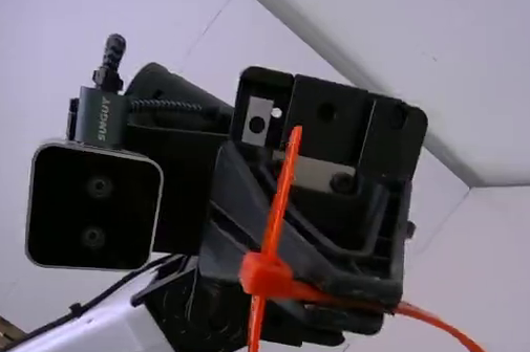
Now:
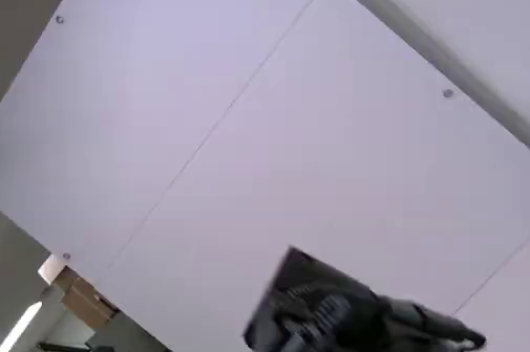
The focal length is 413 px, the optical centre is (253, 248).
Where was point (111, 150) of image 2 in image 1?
[11, 156]
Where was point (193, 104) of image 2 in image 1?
hidden
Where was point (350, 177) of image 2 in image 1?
hidden
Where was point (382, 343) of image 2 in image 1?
moved
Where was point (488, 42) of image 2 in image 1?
[388, 50]
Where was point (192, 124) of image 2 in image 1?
hidden
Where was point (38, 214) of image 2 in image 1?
out of view
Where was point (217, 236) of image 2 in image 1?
hidden
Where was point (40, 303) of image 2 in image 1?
out of view
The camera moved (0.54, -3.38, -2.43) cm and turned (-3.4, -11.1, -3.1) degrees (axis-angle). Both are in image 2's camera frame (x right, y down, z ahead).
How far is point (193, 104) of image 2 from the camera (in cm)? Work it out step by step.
Same point in image 1: hidden, so can't triangulate
Depth by eye ≈ 79.0 cm
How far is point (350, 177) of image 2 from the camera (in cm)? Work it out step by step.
Same point in image 1: hidden, so can't triangulate
Depth by eye ≈ 79.0 cm
